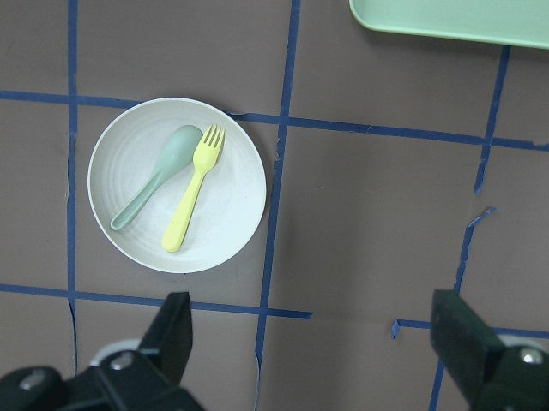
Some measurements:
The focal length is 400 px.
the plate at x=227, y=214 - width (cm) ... 19.6
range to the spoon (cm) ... 44.6
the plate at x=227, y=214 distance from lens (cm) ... 47.5
